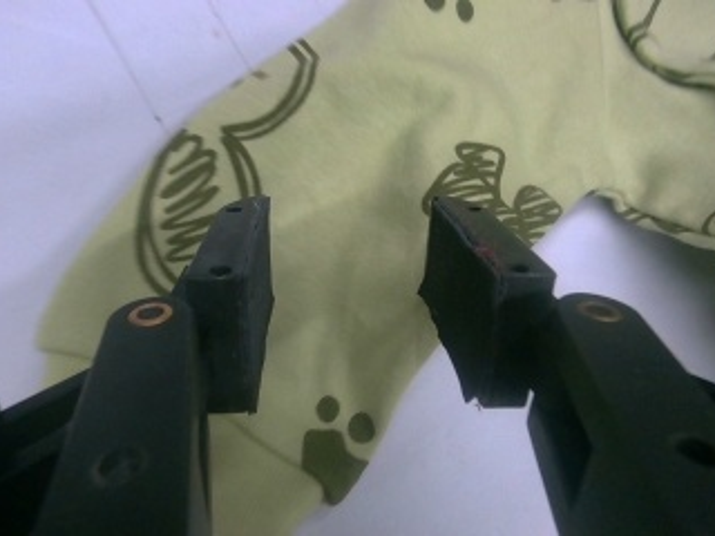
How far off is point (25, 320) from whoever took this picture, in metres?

around 0.109 metres

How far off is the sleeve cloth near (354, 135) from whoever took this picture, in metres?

around 0.137 metres

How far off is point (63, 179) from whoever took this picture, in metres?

around 0.117 metres

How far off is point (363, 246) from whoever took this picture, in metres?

around 0.131 metres

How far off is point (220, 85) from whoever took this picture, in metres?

around 0.133 metres

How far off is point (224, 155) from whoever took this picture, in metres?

around 0.122 metres

